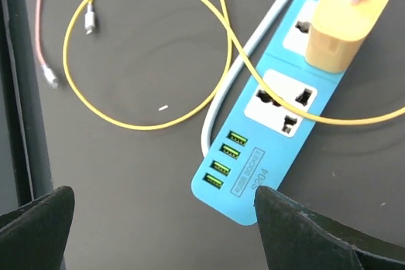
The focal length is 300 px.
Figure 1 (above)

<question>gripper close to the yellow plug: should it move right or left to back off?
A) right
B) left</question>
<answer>B) left</answer>
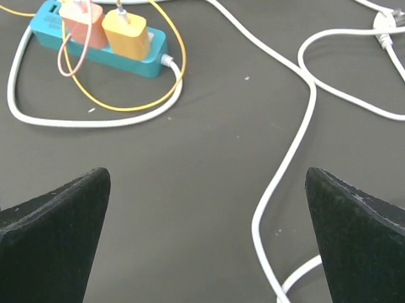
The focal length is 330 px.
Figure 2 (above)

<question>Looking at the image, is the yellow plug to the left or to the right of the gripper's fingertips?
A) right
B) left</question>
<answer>B) left</answer>
